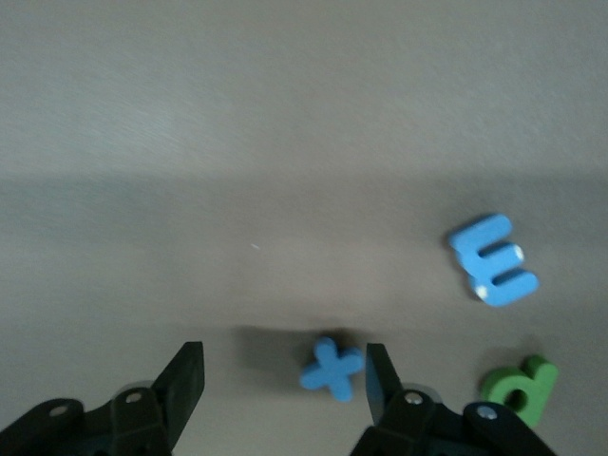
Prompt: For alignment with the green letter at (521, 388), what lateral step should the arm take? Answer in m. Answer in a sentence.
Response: The left-right offset of the green letter at (521, 388) with respect to the end effector is 0.104 m to the right.

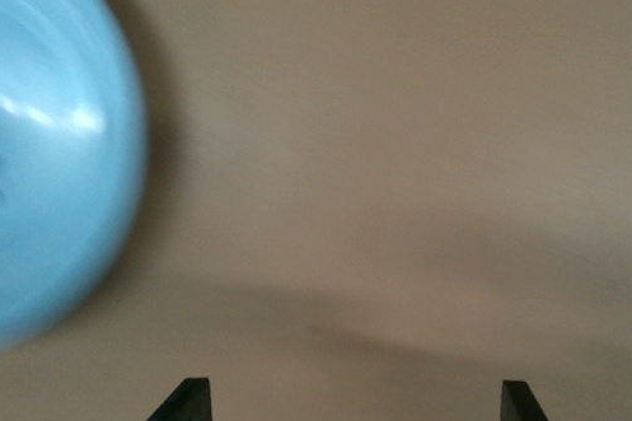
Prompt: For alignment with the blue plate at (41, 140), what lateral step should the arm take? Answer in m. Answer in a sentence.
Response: The left-right offset of the blue plate at (41, 140) with respect to the end effector is 0.147 m to the left.

